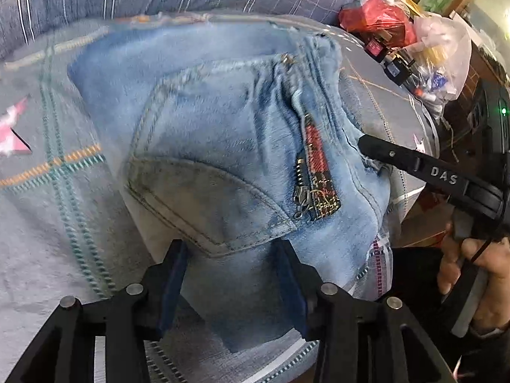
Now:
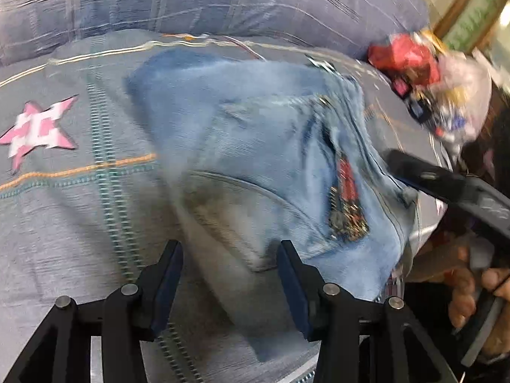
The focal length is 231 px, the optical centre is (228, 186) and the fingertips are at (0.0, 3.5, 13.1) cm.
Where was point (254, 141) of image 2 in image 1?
[199, 114]
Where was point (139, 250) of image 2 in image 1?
[96, 247]
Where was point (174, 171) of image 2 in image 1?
[115, 159]
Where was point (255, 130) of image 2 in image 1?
[199, 102]
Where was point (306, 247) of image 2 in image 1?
[269, 230]
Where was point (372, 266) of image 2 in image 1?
[343, 245]
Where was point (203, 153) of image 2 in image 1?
[142, 136]
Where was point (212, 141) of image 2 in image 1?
[150, 121]
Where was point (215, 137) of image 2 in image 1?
[154, 115]
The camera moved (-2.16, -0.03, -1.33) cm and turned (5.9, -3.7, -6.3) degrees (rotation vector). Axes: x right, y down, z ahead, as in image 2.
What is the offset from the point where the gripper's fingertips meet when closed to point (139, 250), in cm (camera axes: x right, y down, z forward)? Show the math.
Same point in image 1: (96, 247)
Lens distortion: too large to triangulate
Depth by eye ≈ 14.1 cm
Right of the camera ≈ -5.9 cm
Down from the camera ≈ 4.3 cm
Offset = (right, down, depth) − fingertips = (-5.9, 4.3, 14.1) − (0.0, 3.5, 13.1) = (-5.9, 0.8, 1.0) cm
Would the fingertips close on that exact spot? no
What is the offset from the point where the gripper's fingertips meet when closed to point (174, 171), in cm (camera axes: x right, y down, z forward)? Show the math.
Same point in image 1: (115, 159)
Lens distortion: too large to triangulate
Depth by eye ≈ 13.5 cm
Right of the camera = (x − centre x) × depth / focal length = (174 − 228) × 13.5 / 231 = -3.2 cm
Down from the camera = (y − centre y) × depth / focal length = (171 − 186) × 13.5 / 231 = -0.9 cm
Offset = (right, down, depth) − fingertips = (-3.2, -0.9, 13.5) − (0.0, 3.5, 13.1) = (-3.2, -4.4, 0.4) cm
Would the fingertips close on that exact spot? no
